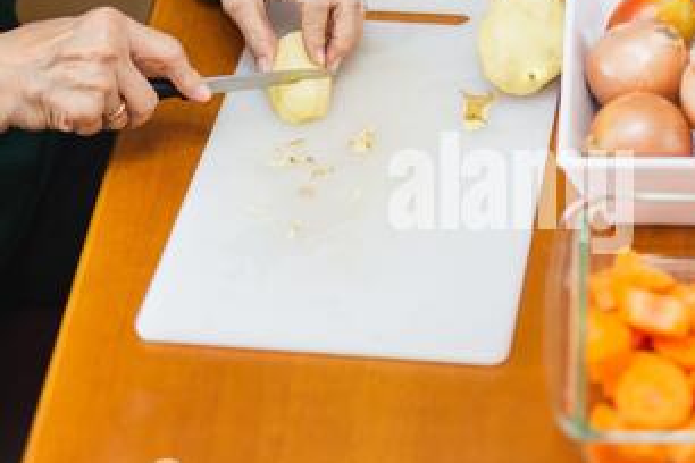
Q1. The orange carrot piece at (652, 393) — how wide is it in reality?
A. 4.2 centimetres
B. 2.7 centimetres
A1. A

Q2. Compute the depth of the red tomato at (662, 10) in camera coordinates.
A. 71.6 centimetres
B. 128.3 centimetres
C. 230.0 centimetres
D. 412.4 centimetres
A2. B

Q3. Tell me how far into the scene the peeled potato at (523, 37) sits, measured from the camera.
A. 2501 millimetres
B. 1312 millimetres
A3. B

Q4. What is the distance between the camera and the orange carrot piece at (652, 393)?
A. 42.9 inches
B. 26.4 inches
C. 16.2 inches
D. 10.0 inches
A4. A

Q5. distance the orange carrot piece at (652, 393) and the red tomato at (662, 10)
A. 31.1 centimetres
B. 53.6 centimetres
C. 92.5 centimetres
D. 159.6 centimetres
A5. A

